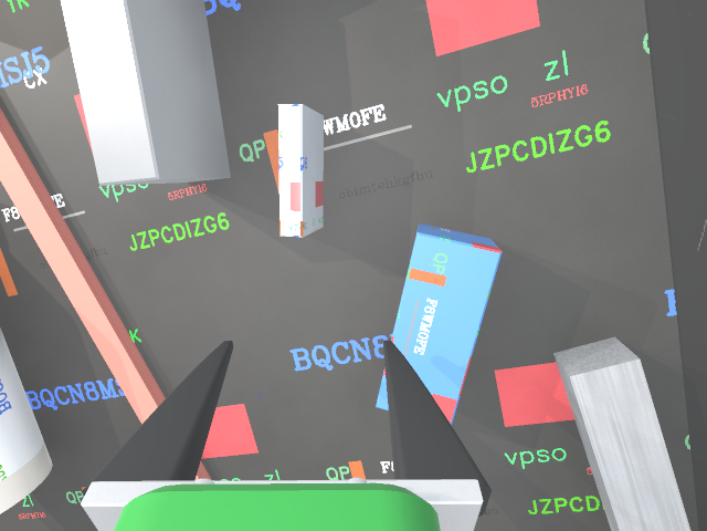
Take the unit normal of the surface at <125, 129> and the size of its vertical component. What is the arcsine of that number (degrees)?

roughly 90 deg

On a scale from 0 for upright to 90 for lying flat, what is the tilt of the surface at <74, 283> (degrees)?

roughly 90 deg

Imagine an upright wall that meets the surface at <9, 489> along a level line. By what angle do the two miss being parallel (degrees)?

roughly 10 deg

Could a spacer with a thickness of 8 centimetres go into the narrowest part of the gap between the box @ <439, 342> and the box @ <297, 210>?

no

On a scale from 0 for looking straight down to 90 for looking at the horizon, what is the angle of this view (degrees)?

roughly 16 deg

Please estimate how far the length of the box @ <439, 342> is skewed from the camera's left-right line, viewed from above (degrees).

roughly 79 deg

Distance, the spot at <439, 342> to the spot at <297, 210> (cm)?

roughly 8 centimetres

